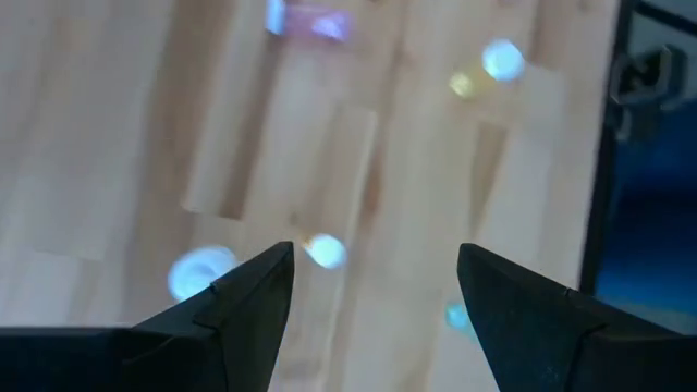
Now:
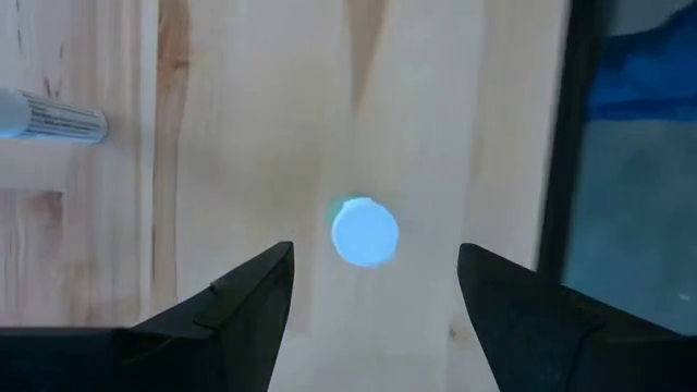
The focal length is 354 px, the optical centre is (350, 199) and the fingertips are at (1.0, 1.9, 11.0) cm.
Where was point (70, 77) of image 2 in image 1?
[306, 207]
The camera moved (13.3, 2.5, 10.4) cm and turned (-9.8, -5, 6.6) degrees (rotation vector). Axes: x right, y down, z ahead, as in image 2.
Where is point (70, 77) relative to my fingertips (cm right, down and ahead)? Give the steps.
Same point in image 1: (306, 207)
Lens distortion: small
With the camera's turn undone = (306, 207) rotated by (9.8, 5, -6.6) degrees = (335, 150)
Disparity in x = 335 - 70 = 265 px
Pixels from centre = 335 - 350 = -15 px
Depth = (focal length × move right - pixels from centre × move ahead) / disparity = (354 × 13.3 - (-15) × 10.4) / 265 = (4708.2 - (-156)) / 265 = 4864.2 / 265 = 18.4 cm
Right of the camera ≈ -14.8 cm
Down from the camera ≈ -6.4 cm
From the fingertips = (right, down, depth) - fingertips = (-14.8, -6.4, 18.4) - (1.0, 1.9, 11.0) = (-15.8, -8.3, 7.4) cm
Would the fingertips close on that exact spot? no
